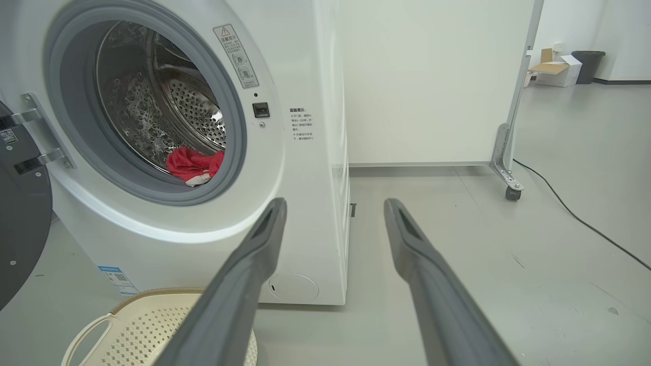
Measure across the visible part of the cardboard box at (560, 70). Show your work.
Actual span ≈ 33.0 cm
Endpoints: (538, 64), (577, 76)
Span in the image = √((577 - 538)² + (76 - 64)²) = 41 px
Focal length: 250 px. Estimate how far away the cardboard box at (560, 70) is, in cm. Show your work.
Depth = focal length × actual span / span in the image = 250 × 33.0 / 41 = 201.2 cm
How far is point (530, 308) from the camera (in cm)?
51.4
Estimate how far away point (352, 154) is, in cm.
98.8
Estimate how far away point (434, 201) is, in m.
0.868
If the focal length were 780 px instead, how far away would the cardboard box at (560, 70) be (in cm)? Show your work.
Depth = focal length × actual span / span in the image = 780 × 33.0 / 41 = 627.8 cm
